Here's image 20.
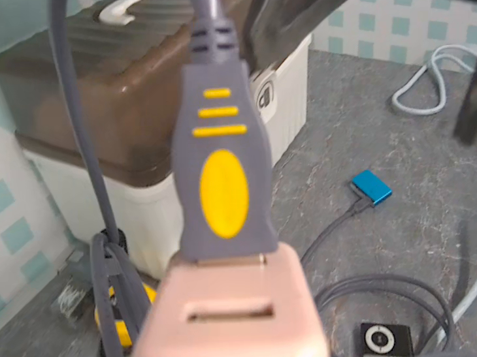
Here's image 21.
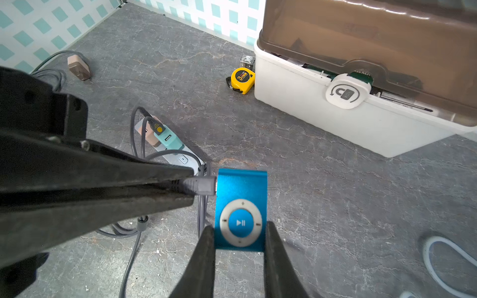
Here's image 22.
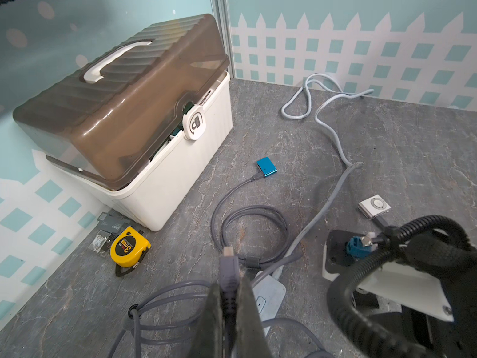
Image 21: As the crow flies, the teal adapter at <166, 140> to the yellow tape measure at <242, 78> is 8.8 in.
